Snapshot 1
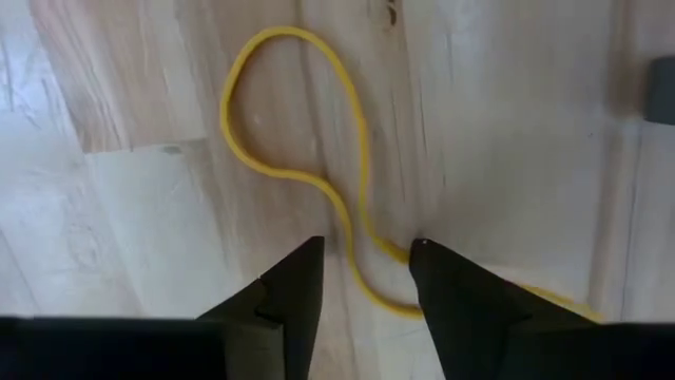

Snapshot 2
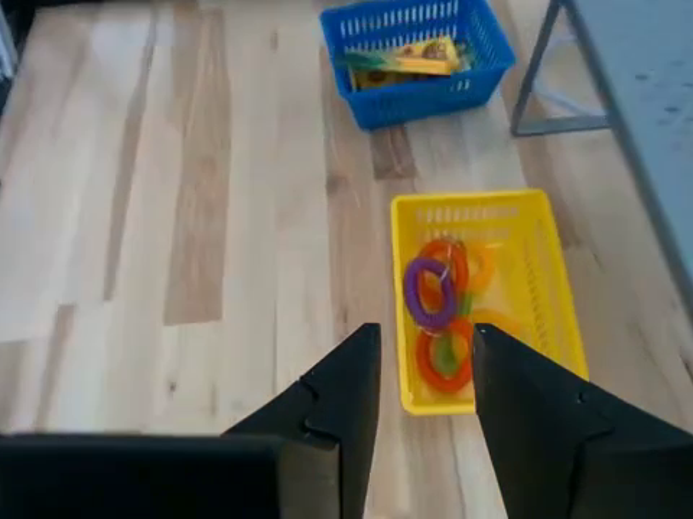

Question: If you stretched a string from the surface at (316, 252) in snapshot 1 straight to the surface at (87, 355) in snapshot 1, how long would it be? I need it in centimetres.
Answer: ~5.9 cm

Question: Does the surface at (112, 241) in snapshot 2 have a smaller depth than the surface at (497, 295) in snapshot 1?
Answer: no

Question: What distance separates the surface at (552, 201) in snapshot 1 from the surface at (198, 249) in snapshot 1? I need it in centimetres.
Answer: ~10.4 cm

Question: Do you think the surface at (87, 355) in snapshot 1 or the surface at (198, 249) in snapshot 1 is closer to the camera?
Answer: the surface at (87, 355) in snapshot 1

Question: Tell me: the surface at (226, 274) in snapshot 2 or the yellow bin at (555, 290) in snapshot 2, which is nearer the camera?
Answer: the yellow bin at (555, 290) in snapshot 2

